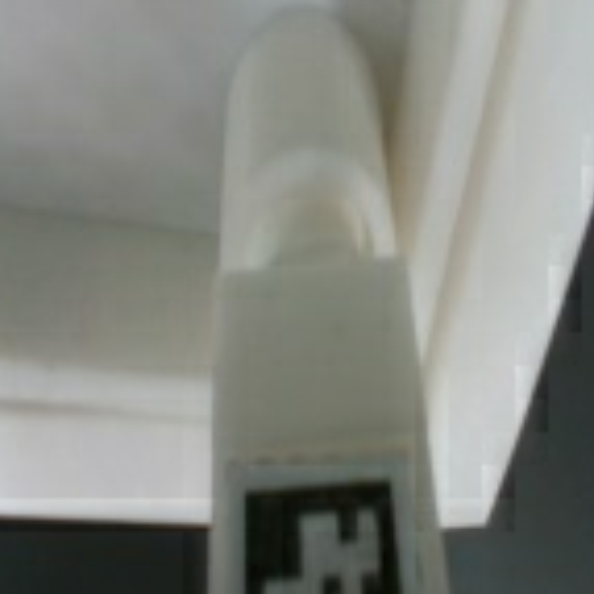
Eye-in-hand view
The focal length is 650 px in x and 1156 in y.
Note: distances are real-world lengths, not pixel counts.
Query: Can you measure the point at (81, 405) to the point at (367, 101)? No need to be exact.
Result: 7 cm.
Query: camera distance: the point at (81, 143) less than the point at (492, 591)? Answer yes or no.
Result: Yes.
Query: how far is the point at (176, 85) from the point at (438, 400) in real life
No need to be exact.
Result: 7 cm.
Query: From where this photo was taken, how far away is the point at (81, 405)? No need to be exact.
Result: 13 cm.
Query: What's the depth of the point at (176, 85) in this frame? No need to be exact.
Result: 13 cm.
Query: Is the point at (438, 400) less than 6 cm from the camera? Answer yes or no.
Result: No.
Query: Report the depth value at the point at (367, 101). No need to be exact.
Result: 12 cm.
